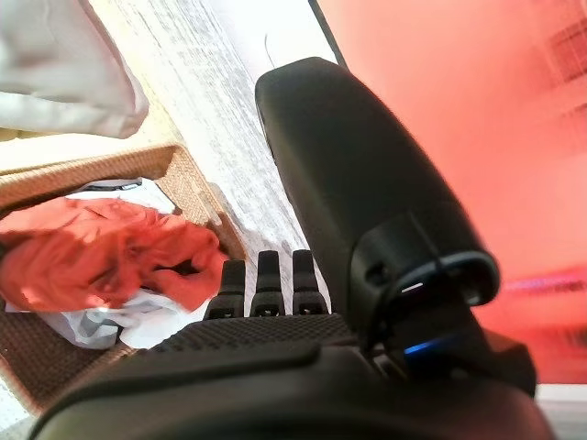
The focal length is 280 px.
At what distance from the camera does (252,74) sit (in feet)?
4.45

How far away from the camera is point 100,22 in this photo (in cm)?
45.4

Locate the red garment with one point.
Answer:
(101, 258)
